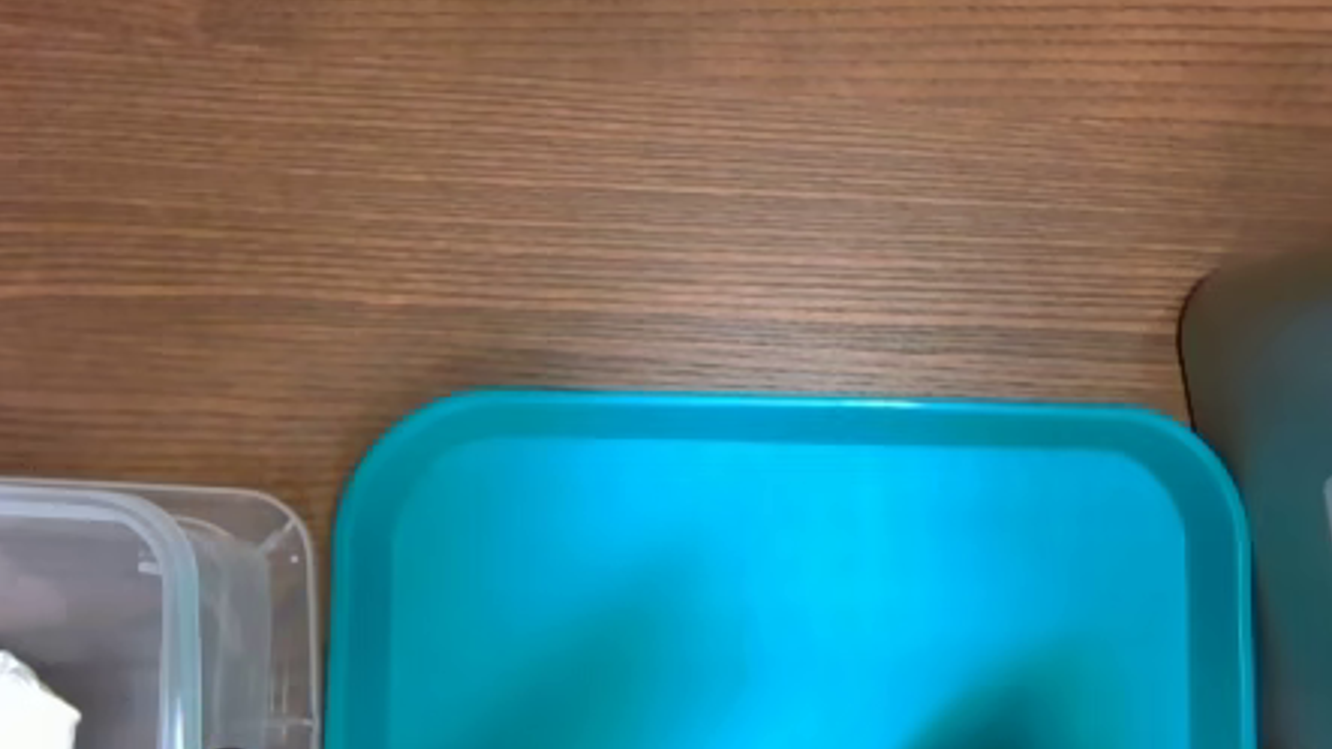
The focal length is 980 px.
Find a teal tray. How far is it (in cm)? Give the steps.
Pixel: (756, 636)
Edges: (332, 694), (1249, 694)
Span in pixels = 1249 - 332 = 917 px
True span ≈ 29.9 cm
Distance = focal length × true span / span in pixels = 980 × 29.9 / 917 = 32.0 cm
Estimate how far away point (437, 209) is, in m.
0.318
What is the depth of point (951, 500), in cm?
33.5
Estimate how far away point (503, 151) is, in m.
0.322
